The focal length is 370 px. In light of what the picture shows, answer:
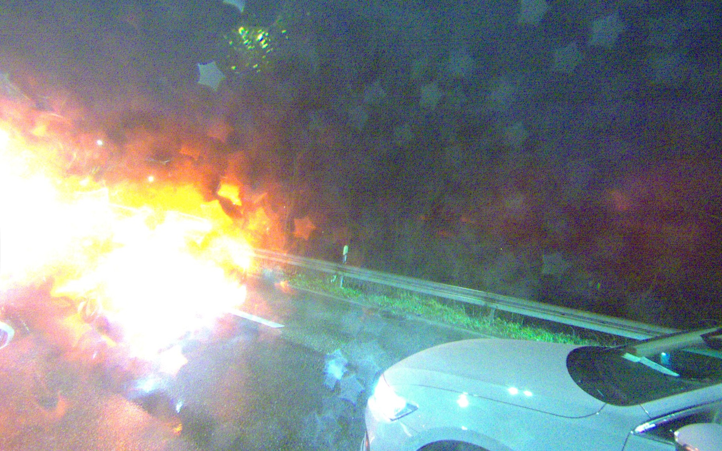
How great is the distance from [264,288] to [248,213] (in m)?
10.1

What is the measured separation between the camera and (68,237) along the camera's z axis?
198 inches

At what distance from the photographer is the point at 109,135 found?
37.3 metres

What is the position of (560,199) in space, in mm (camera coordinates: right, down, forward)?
(12497, -2227, 23480)

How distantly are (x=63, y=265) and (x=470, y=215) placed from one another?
1260cm

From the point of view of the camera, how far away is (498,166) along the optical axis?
40.7 feet

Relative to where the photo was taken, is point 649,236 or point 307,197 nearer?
point 649,236

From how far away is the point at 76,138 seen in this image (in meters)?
32.3

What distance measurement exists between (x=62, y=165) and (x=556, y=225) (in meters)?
50.5

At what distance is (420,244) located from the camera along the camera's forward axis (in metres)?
15.1

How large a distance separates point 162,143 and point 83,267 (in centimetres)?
3540

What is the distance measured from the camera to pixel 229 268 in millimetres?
4963

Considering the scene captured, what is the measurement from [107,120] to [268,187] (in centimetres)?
2526

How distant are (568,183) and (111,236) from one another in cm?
2771

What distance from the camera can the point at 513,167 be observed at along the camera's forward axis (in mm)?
12297

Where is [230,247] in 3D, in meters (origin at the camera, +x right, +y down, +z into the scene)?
(-1.79, 0.15, 5.02)

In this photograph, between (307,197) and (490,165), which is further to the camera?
(307,197)

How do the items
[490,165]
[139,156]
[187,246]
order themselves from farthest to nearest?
1. [139,156]
2. [490,165]
3. [187,246]

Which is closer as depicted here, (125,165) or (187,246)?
(187,246)

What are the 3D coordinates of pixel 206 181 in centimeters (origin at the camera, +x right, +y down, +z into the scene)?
(-880, -295, 2094)

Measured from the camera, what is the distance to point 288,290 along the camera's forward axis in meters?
9.98

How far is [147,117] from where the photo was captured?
35489mm

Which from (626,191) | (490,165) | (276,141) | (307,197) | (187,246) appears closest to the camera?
(187,246)
